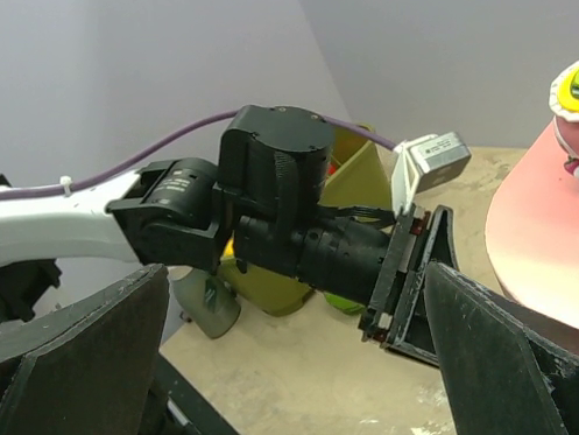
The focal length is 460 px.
How much farther off is the point at (x=350, y=276) than the point at (x=92, y=317)? Reply in plain English.
That's about 8.5 inches.
How far does the point at (x=152, y=307) lie from the point of view of this shot? Reply in plain English.
It's 5.2 inches away.
Work out how far the point at (x=498, y=372) is from the camera's viewpoint. Reply in plain English.
That's 3.7 inches.
Using depth, how far is the point at (x=279, y=18) from the point at (x=152, y=307)? Reply in plain English.
~39.1 inches
I'd like to know which is nearer the camera: the point at (x=279, y=18) or the point at (x=204, y=278). Reply in plain English.
Should be the point at (x=204, y=278).
